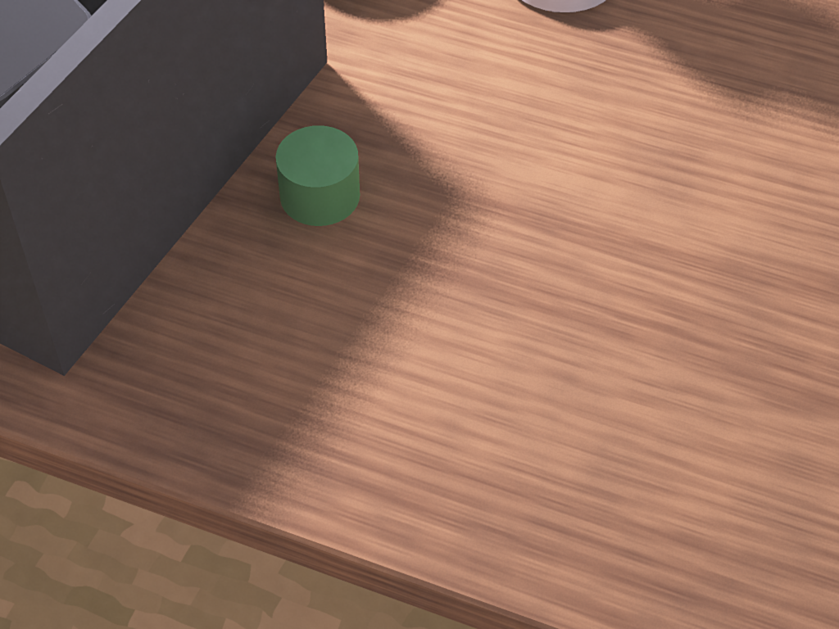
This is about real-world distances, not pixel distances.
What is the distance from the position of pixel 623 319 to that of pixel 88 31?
0.31 m

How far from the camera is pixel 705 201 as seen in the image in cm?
87.1

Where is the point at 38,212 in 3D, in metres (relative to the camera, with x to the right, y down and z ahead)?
(-0.175, -0.047, 0.715)

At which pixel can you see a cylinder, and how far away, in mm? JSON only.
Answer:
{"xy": [318, 175], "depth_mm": 839}

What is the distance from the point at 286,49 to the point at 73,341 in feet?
0.69

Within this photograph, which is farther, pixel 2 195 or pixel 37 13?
pixel 37 13

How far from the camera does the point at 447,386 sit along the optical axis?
798 millimetres

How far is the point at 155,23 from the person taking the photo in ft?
2.42

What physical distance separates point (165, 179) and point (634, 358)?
261 millimetres

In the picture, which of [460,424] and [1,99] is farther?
[1,99]

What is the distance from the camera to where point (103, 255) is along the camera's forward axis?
78.5 centimetres

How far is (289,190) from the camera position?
84.4 cm

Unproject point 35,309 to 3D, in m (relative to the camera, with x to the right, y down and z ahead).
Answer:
(-0.187, -0.003, 0.757)

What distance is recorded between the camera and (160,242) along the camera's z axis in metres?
0.83

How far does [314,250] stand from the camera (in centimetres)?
85.0

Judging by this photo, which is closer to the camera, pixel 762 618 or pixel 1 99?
pixel 762 618

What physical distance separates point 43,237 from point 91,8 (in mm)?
276

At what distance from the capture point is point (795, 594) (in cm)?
73.0
